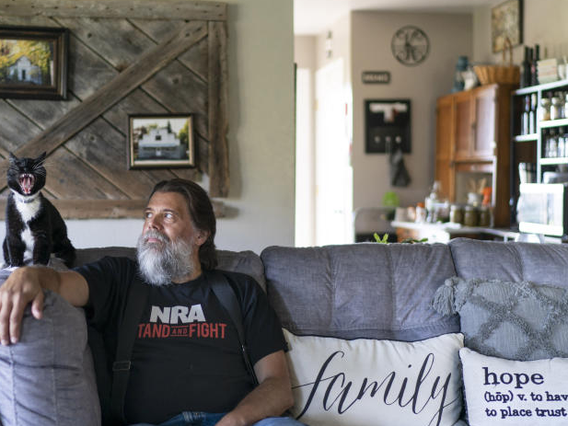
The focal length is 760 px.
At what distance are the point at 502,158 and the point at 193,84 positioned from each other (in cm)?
349

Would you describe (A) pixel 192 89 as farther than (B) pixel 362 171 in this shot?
No

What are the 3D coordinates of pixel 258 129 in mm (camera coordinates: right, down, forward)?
(-123, -396, 3584)

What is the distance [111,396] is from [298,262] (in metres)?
0.77

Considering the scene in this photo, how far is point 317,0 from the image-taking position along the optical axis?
6.82 metres

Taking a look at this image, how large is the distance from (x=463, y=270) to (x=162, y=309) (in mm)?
1011

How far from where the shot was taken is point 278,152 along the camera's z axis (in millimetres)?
3597

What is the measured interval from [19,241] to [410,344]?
125 centimetres

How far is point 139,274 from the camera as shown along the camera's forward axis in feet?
7.19

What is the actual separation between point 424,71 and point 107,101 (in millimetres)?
4745

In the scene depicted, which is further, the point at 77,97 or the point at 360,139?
the point at 360,139

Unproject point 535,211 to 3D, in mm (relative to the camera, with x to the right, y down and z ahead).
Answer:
(1717, -13, 5311)

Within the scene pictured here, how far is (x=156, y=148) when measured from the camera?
3.47 m

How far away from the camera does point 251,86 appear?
357 cm

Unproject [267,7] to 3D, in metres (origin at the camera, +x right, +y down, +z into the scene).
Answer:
(-0.08, -0.96, 3.56)

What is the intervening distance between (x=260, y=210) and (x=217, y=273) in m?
1.33

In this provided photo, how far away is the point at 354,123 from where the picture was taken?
7.48 metres

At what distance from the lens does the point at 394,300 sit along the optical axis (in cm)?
245

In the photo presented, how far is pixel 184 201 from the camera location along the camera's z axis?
91.2 inches

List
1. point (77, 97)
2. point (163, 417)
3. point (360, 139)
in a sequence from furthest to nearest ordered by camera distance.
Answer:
point (360, 139) > point (77, 97) > point (163, 417)

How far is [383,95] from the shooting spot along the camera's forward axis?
24.5 feet

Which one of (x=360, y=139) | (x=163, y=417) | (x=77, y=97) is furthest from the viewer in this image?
(x=360, y=139)

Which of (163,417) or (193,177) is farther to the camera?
(193,177)
